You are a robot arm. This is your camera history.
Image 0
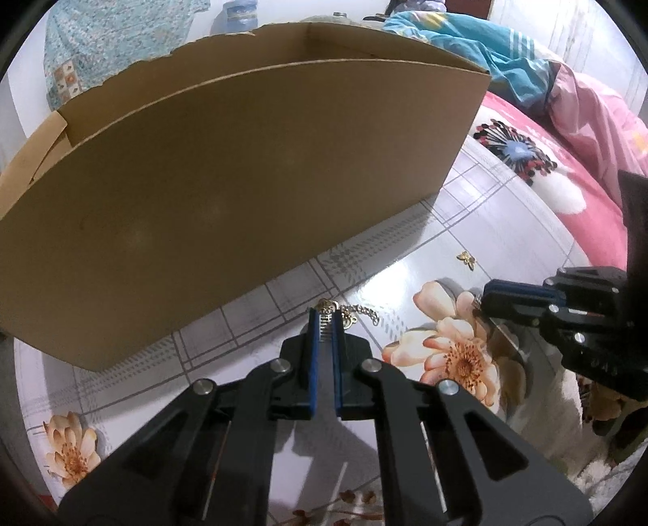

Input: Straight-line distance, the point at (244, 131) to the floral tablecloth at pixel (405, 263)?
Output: About 127 millimeters.
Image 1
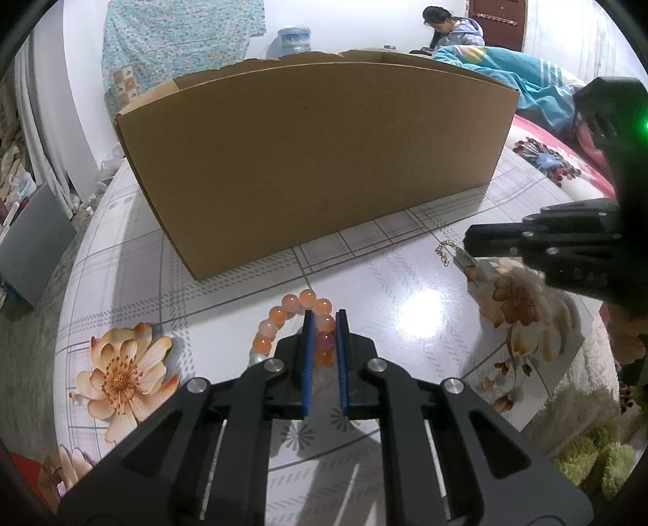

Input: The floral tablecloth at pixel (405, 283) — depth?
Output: About 149 millimeters.
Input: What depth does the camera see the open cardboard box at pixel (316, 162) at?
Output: About 125 millimeters.
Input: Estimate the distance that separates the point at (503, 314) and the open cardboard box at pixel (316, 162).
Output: About 149 millimeters.
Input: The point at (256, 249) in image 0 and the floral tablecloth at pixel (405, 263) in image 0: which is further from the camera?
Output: The floral tablecloth at pixel (405, 263) in image 0.
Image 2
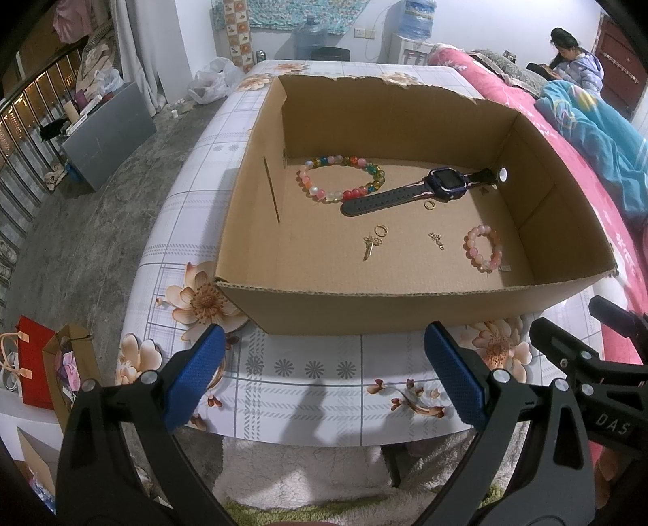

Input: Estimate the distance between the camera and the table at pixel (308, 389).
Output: About 177 millimeters.
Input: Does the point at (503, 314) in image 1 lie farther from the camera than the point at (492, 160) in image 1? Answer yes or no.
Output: No.
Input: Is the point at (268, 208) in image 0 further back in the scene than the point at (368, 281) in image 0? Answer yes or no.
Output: No.
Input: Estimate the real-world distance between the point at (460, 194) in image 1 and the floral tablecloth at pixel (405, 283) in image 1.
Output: About 128 millimeters.
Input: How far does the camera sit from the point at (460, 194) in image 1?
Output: About 210 millimeters.
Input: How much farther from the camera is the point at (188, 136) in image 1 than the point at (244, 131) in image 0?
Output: 25 millimeters.
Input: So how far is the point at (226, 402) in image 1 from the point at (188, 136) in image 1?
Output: About 103 millimeters.
